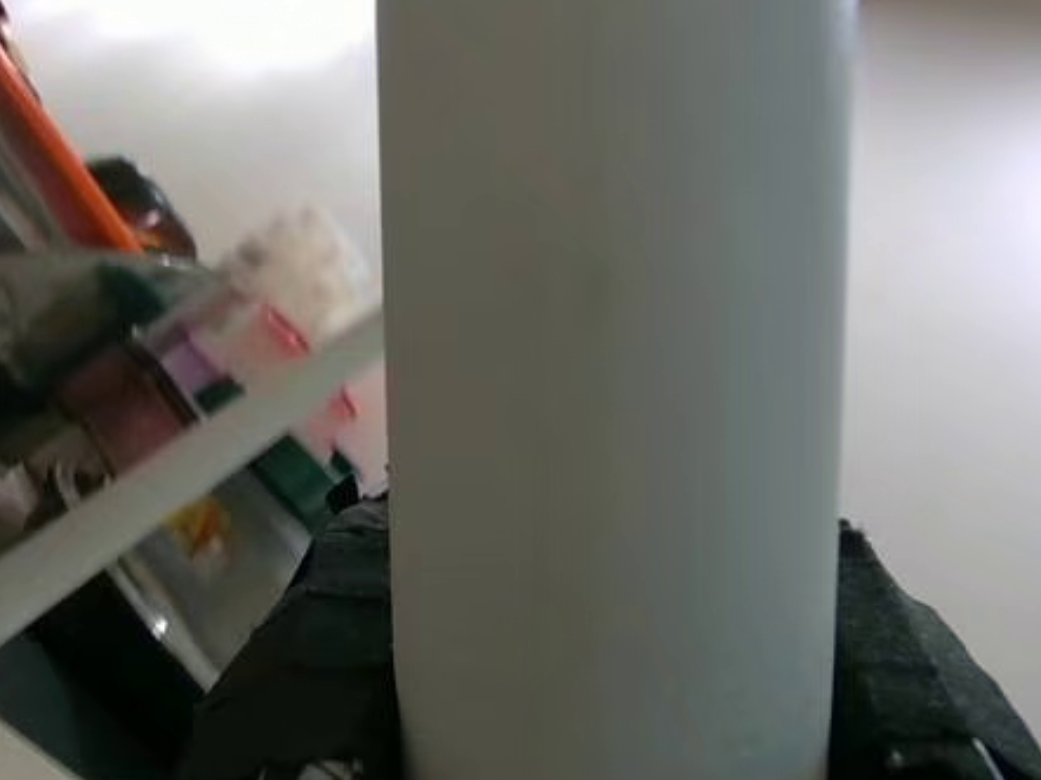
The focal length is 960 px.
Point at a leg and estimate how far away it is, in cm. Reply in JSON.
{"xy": [611, 394], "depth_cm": 5.6}
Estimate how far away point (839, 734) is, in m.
0.063
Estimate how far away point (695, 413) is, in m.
0.056
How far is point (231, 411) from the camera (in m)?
0.555
